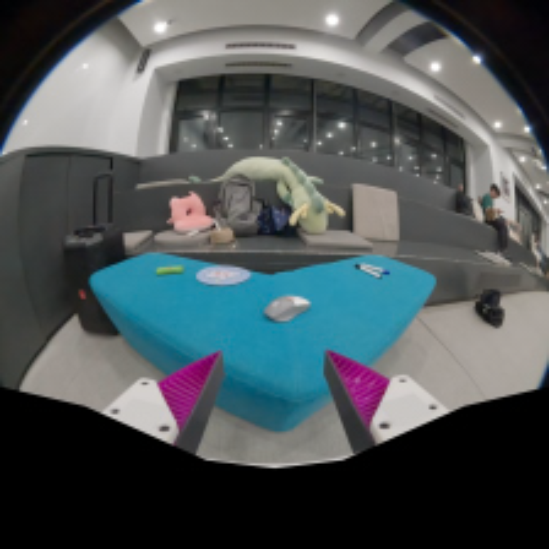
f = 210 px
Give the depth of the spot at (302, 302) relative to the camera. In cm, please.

54.0

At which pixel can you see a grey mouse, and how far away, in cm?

(287, 307), 51.0 centimetres

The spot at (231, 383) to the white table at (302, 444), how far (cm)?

Not visible

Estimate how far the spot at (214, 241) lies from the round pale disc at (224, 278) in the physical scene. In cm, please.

60.9

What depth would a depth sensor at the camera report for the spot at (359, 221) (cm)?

162.7

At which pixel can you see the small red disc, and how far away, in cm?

No small red disc visible

